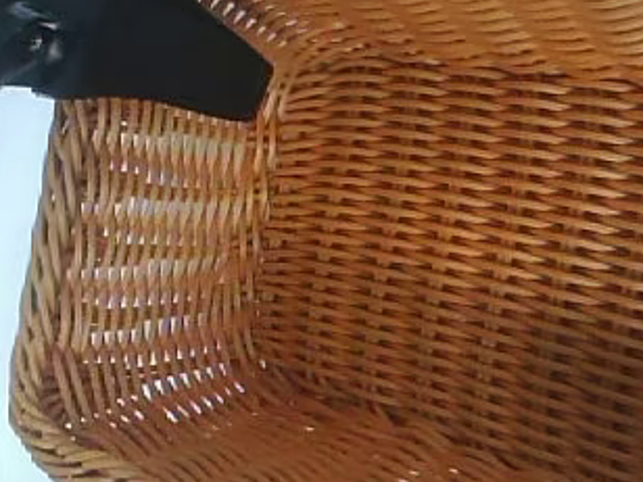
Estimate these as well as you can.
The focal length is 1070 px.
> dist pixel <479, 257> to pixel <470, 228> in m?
About 0.010 m.
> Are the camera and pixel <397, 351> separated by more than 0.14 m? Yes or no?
Yes.
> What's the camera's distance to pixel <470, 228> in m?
About 0.334 m.
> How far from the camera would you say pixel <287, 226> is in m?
About 0.381 m.
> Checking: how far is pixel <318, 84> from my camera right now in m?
About 0.378 m.
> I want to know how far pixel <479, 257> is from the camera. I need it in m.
About 0.331 m.
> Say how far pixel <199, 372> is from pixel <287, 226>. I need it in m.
About 0.060 m.
